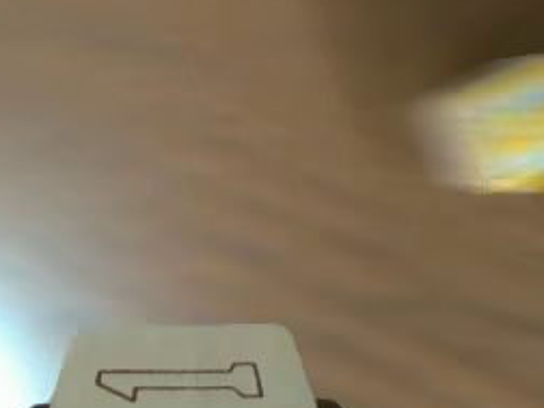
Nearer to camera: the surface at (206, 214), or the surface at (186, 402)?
The surface at (186, 402).
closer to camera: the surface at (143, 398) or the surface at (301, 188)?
The surface at (143, 398).
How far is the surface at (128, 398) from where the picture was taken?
77 mm.
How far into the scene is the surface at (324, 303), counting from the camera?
228 mm.
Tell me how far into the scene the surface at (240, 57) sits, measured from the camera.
215 mm.
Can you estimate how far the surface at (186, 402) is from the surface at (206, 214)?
145 mm.
